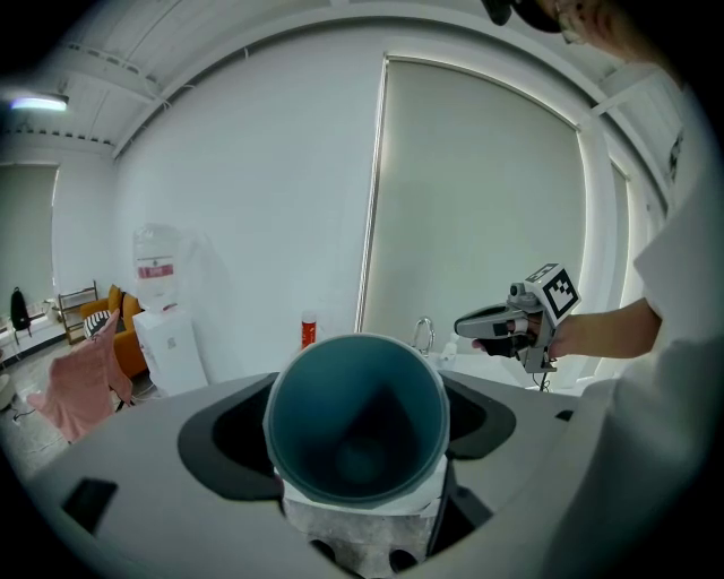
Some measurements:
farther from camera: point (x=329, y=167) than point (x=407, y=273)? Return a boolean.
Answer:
False
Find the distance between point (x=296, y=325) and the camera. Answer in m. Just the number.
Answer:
0.789
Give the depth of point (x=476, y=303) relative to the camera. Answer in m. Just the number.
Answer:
0.789
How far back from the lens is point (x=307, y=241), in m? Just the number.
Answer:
0.701
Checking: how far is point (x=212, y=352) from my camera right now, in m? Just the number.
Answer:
0.935
